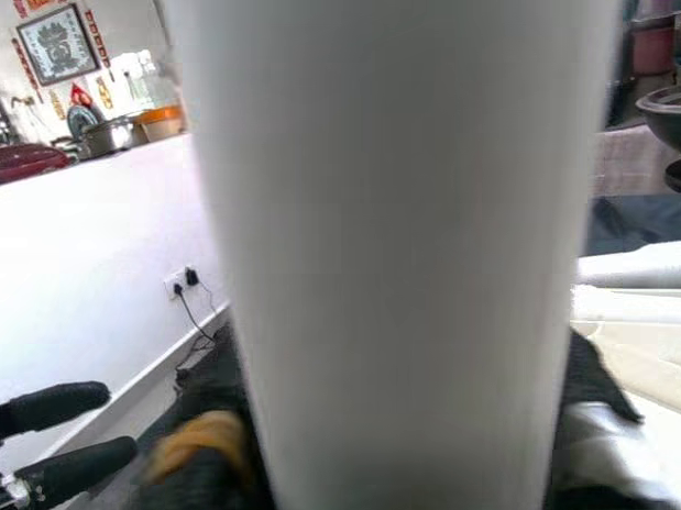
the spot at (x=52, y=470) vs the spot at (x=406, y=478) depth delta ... 7.2 in
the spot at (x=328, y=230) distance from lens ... 2.0 in
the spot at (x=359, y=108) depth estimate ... 1.7 in
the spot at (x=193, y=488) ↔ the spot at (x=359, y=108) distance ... 2.1 in
